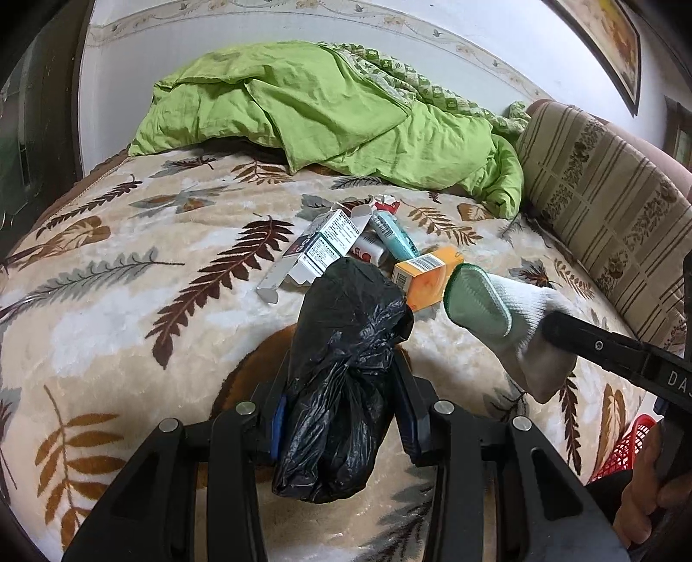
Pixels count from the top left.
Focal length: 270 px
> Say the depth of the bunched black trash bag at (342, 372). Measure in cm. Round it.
9
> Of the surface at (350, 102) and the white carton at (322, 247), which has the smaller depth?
white carton at (322, 247)
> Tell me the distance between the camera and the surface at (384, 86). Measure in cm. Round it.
51
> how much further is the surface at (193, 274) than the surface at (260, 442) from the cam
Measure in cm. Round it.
16
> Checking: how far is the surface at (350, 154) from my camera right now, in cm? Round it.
54
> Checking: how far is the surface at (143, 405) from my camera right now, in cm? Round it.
12
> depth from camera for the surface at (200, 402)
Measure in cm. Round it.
14
